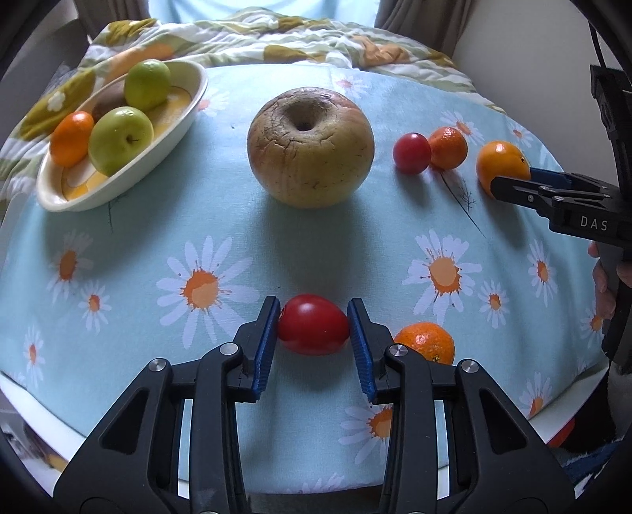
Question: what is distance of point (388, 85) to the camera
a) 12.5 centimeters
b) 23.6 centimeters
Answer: b

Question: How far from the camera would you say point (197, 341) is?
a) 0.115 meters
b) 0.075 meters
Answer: a

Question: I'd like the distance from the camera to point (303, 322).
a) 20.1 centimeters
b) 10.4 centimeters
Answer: b

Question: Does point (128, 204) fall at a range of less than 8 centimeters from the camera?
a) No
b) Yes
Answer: a

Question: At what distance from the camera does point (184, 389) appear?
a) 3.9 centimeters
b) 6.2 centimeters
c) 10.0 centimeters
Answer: b

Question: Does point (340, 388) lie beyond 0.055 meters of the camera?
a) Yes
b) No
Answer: a

